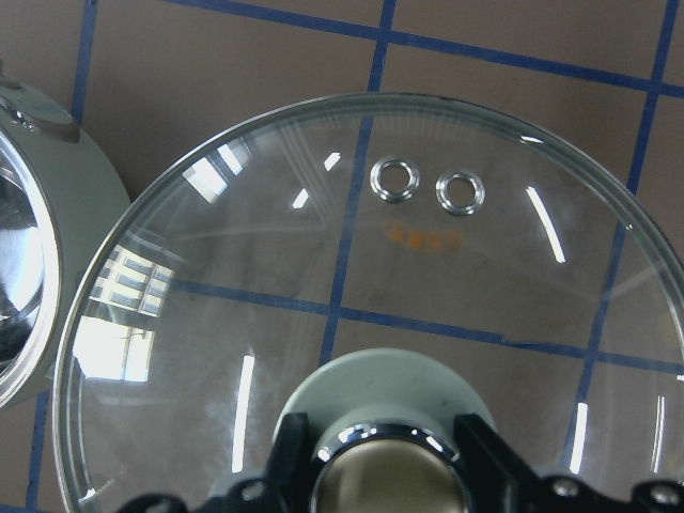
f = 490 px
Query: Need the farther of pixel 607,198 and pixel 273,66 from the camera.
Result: Pixel 273,66
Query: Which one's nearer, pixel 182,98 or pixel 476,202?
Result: Pixel 476,202
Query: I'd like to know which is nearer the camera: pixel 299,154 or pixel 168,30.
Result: Pixel 299,154
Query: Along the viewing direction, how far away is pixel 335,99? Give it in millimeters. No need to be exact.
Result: 183 mm
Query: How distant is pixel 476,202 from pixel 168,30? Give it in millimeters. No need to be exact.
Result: 325 mm
